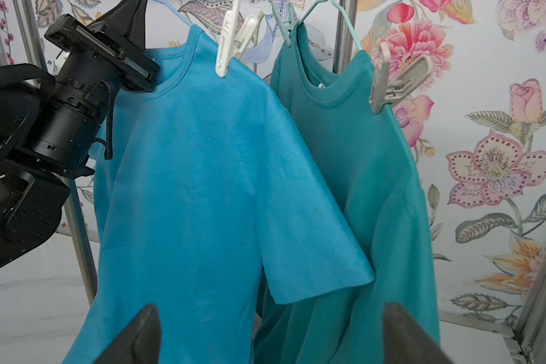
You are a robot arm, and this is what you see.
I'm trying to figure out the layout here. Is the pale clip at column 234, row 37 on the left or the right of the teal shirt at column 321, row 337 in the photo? Left
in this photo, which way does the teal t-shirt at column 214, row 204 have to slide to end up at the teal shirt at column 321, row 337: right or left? Right
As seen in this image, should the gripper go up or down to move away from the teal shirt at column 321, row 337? Up
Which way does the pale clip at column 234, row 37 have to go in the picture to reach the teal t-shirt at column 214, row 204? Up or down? Down
